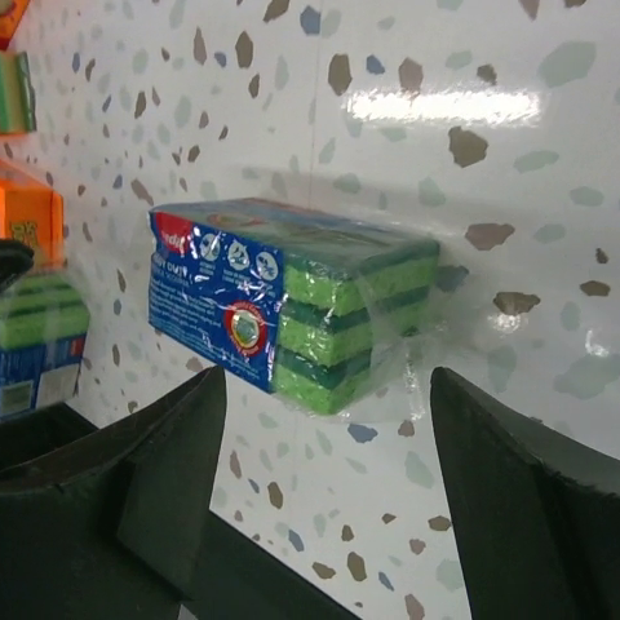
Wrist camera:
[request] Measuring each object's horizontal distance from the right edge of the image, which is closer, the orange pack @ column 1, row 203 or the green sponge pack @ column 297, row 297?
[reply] the green sponge pack
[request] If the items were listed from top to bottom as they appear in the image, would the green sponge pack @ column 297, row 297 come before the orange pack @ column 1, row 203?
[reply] no
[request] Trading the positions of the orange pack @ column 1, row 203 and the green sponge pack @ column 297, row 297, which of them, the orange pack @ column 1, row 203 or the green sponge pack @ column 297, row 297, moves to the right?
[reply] the orange pack
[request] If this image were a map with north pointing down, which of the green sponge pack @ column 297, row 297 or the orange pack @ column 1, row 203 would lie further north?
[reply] the green sponge pack
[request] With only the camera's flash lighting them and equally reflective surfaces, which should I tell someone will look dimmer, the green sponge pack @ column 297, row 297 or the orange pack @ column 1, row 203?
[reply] the orange pack
